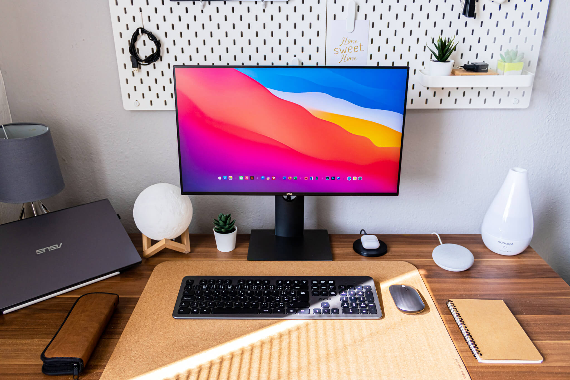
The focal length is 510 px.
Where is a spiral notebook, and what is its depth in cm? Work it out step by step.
Position in the image: (492, 331)
Endpoints: (449, 299), (540, 362)
Span in pixels = sqrt((540 - 449)**2 + (362 - 299)**2) = 111 px
True span ~ 21.9 cm
Distance from the camera = focal length * true span / span in pixels = 510 * 21.9 / 111 = 100.6 cm
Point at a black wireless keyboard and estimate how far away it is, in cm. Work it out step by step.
Position in the image: (278, 298)
Endpoints: (177, 298), (377, 298)
Span in pixels = 377 - 177 = 200 px
True span ~ 42.6 cm
Distance from the camera = focal length * true span / span in pixels = 510 * 42.6 / 200 = 108.6 cm
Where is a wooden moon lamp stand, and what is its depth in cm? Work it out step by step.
Position in the image: (165, 244)
Endpoints: (142, 248), (189, 242)
Span in pixels = sqrt((189 - 142)**2 + (248 - 242)**2) = 47 px
True span ~ 11.6 cm
Distance from the camera = focal length * true span / span in pixels = 510 * 11.6 / 47 = 125.9 cm
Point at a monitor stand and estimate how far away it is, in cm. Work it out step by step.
Position in the image: (289, 236)
Endpoints: (251, 234), (328, 237)
Span in pixels = sqrt((328 - 251)**2 + (237 - 234)**2) = 77 px
True span ~ 19.5 cm
Distance from the camera = focal length * true span / span in pixels = 510 * 19.5 / 77 = 129.2 cm
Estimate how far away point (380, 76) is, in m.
1.148
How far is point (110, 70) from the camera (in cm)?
127.9
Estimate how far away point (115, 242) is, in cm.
121.6
